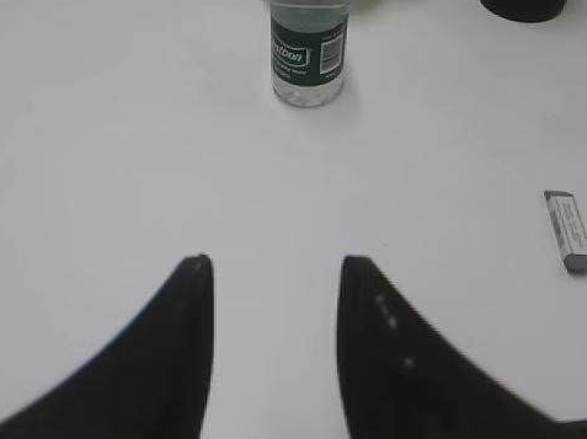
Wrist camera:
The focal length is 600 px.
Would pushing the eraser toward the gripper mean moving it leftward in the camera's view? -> yes
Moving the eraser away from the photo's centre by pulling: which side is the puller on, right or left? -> right
